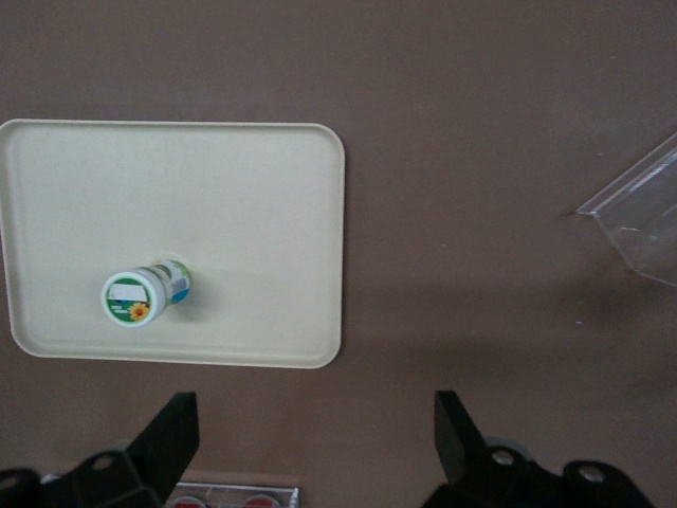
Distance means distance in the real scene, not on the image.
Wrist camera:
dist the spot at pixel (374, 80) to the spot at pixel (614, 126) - 25.3 cm
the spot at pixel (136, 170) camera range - 44.3 cm
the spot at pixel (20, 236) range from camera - 45.9 cm
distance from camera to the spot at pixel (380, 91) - 42.2 cm
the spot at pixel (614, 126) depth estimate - 41.9 cm
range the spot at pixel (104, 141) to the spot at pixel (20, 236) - 14.9 cm
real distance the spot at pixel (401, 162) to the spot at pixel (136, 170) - 28.8 cm
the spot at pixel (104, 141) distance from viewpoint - 44.0 cm
